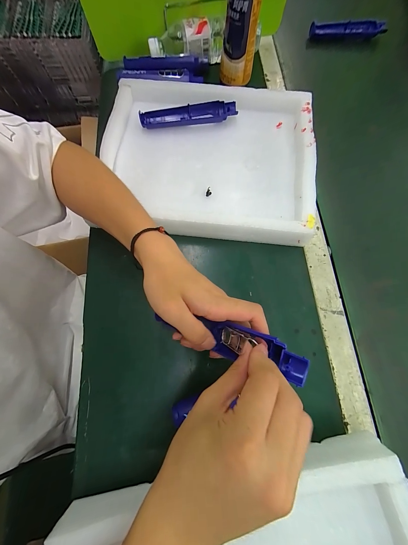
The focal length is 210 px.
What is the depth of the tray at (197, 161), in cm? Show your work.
Opposite edges: (99, 157), (316, 157)
Real size: about 37.6 cm
Size in pixels = 316 - 99 = 217 px
Depth = focal length * real size / size in pixels = 210 * 37.6 / 217 = 36.4 cm
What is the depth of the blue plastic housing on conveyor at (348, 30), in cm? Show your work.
Opposite edges: (308, 30), (387, 29)
Real size: about 18.3 cm
Size in pixels = sqrt((387 - 308)^2 + (30 - 29)^2) = 79 px
Depth = focal length * real size / size in pixels = 210 * 18.3 / 79 = 48.6 cm
